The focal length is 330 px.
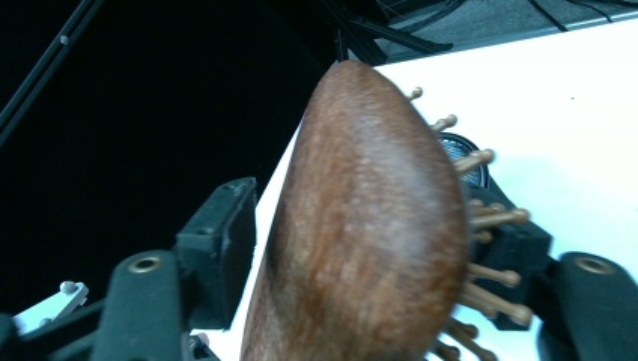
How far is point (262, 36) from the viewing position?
133.2 cm

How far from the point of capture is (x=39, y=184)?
0.927 metres

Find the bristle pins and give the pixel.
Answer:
(488, 218)

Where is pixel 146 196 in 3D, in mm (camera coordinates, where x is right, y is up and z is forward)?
(-596, -57, 1131)

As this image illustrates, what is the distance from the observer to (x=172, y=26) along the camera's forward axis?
3.556 ft

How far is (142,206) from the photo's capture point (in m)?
1.127

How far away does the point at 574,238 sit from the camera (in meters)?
0.239

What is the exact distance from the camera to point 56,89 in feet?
2.972

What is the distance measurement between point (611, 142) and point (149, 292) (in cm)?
32.3

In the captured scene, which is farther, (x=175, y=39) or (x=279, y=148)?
(x=279, y=148)

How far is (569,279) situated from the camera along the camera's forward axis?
0.211 feet

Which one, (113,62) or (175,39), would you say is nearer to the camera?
(113,62)

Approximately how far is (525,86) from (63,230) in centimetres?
121.4

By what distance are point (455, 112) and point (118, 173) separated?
1063mm

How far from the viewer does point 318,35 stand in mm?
1516

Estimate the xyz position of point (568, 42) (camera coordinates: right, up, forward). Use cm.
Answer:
(25.6, 14.1, 33.3)

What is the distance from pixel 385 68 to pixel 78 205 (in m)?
1.007

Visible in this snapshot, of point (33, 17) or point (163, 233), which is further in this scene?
point (163, 233)
